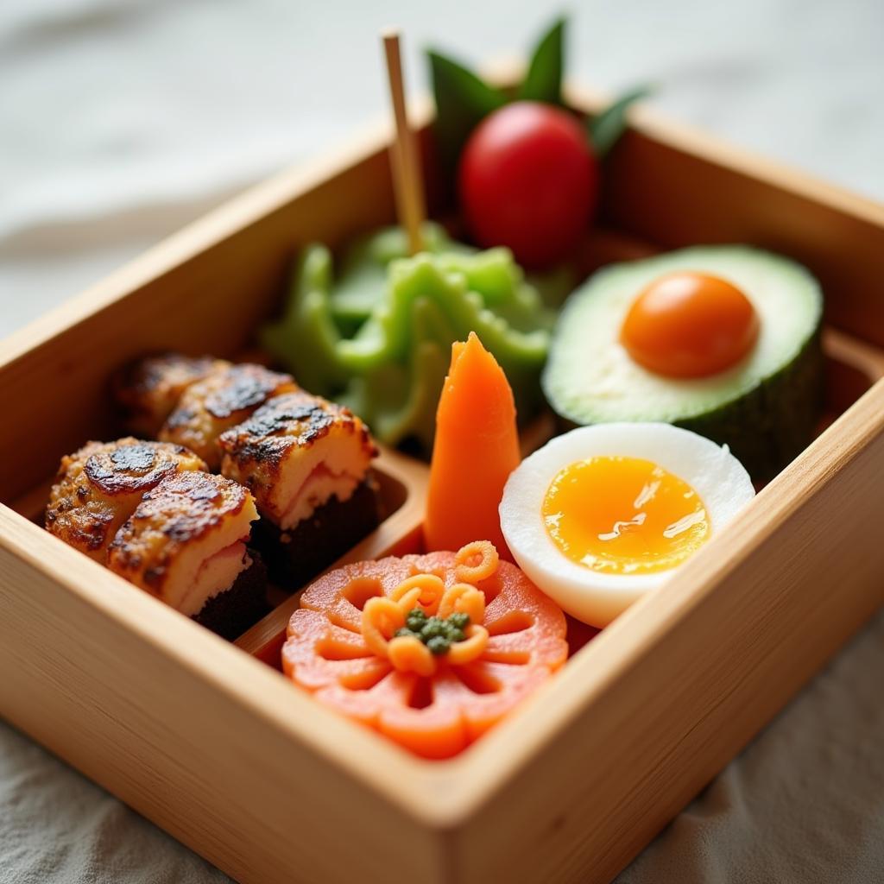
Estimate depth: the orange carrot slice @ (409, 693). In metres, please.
0.337 metres

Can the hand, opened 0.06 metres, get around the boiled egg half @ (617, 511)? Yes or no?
yes

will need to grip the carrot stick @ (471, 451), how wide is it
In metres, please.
0.017 metres

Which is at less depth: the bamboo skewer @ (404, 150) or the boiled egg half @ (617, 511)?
the boiled egg half

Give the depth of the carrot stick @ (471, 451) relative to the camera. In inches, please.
14.6 inches

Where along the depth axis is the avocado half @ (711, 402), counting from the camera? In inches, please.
15.7 inches

